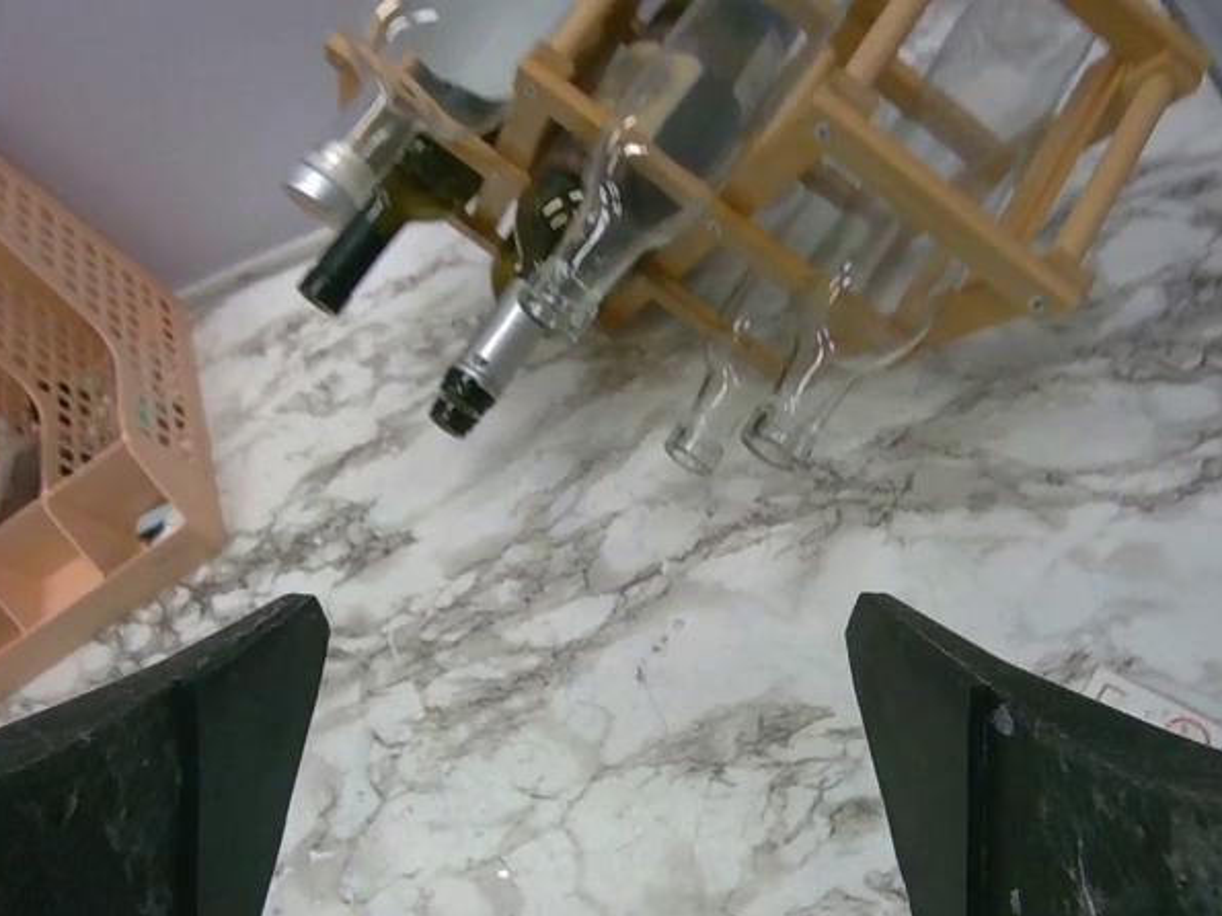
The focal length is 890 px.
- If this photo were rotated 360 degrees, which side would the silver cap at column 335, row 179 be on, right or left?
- left
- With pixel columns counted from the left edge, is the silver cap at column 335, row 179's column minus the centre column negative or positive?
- negative
